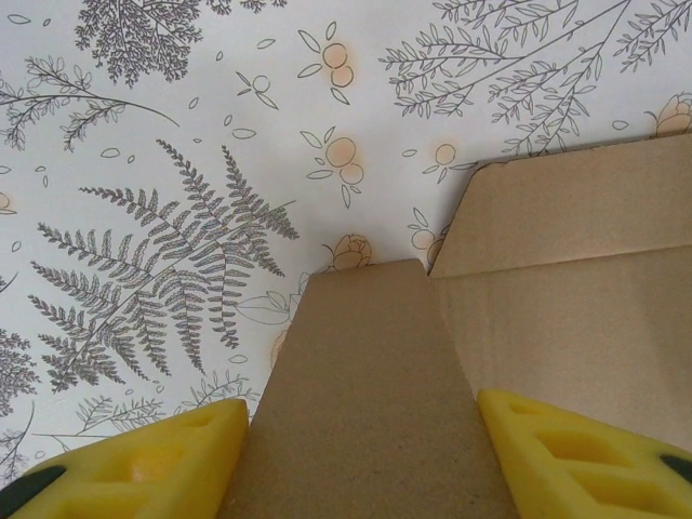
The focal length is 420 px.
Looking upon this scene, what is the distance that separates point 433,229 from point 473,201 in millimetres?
20

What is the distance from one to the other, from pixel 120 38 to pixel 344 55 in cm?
9.0

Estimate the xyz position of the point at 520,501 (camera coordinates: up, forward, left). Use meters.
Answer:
(-0.036, 0.063, -0.026)

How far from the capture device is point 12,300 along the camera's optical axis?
204mm

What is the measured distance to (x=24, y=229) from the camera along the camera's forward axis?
0.634ft

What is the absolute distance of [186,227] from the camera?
18.9 centimetres

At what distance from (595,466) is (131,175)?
0.629 ft

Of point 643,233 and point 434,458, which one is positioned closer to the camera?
point 434,458

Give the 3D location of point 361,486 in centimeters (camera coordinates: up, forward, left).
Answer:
(-3.8, 7.1, -0.2)

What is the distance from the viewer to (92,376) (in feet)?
0.704

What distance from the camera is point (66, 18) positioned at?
0.166m

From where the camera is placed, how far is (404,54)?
0.164 meters

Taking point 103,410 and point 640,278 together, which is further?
point 103,410

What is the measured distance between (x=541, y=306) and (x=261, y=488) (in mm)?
154

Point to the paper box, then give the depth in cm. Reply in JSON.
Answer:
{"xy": [368, 390], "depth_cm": 9.8}

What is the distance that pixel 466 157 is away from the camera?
17.3 cm

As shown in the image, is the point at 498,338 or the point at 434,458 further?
the point at 498,338

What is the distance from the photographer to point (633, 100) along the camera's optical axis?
16.4 centimetres
